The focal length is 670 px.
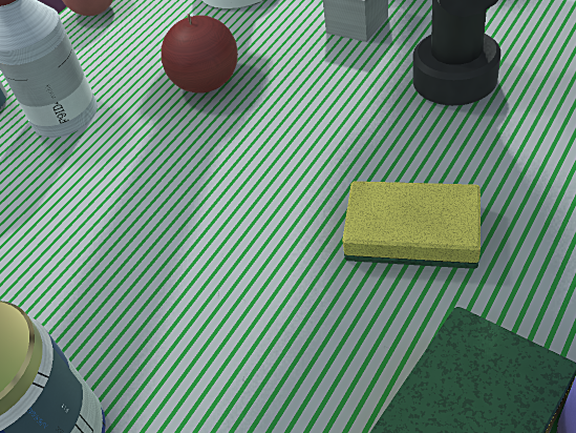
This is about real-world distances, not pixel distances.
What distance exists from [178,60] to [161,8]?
0.19 metres

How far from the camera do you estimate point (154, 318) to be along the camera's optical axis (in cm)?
48.8

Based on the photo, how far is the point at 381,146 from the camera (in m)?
0.57

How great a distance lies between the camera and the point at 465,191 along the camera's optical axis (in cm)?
49.7

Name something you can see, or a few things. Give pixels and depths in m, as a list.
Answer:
- sponge (413,224): 0.484 m
- bottle (37,60): 0.579 m

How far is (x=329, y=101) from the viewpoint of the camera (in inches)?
24.43

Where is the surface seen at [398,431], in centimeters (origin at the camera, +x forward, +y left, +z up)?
(37.4, -6.0, -11.7)

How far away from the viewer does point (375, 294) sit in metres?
0.48

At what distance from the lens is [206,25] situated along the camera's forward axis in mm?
612

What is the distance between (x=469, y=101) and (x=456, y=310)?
233 mm

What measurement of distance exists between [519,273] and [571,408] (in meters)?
0.13

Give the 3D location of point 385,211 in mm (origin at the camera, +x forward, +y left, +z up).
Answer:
(495, -70, 3)

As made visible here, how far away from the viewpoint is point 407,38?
0.67 meters

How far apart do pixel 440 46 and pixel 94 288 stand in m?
0.34

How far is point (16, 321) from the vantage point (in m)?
0.36
